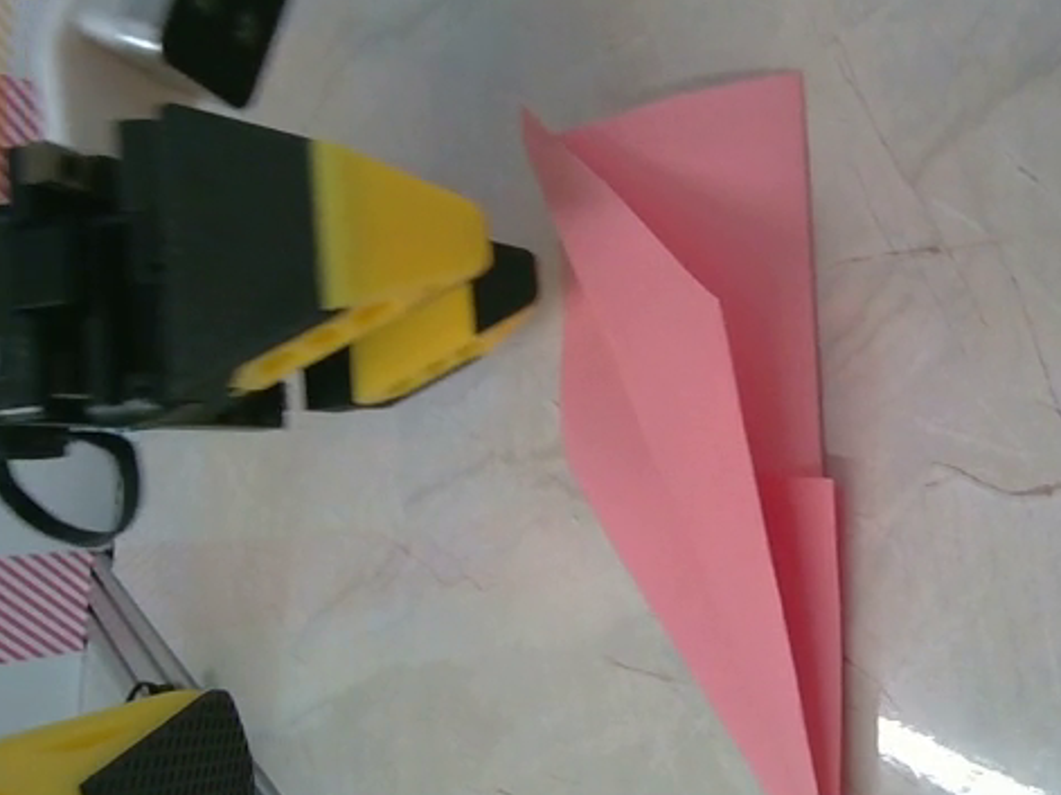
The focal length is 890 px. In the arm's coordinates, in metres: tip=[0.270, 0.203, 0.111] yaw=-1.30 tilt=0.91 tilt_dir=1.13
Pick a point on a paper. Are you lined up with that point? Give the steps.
Paper: at (676, 199)
Spot straight below the gripper: (1058, 614)
Error right in the picture: about -0.095 m
Error up in the picture: about 0.101 m
Picture right, in the arm's axes = (cos(yaw), sin(yaw)) = (cos(-1.30), sin(-1.30)) = (0.267, -0.964)
Picture up, in the arm's axes = (-sin(yaw), cos(yaw)) = (0.964, 0.267)
Move = error right * picture right + error up * picture up = -0.095 * (0.267, -0.964) + 0.101 * (0.964, 0.267) = (0.072, 0.119) m
Goal = tip + move = (0.270, 0.203) + (0.072, 0.119) = (0.342, 0.322) m
Distance to move = sqrt(0.072^2 + 0.119^2) = 0.139 m
Lined up (within 0.02 m)? 0.139 >= 0.02, so no
